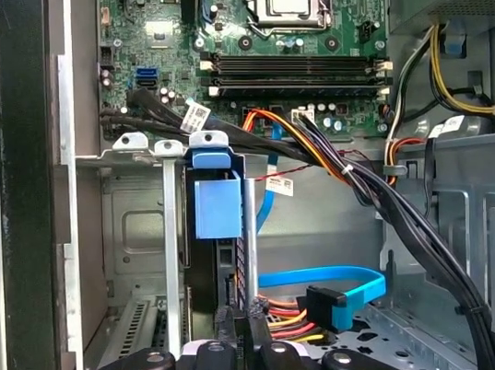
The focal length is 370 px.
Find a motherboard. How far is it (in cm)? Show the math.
Location: (233, 32)
Edges: (100, 47), (385, 47)
Apparent span = 385 − 100 = 285 px
Real span ≈ 23.9 cm
Distance from the camera = focal length × real span / apparent span = 370 × 23.9 / 285 = 31.0 cm
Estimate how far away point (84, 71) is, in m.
0.253
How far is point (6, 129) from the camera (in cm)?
13.8
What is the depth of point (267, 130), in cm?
28.9
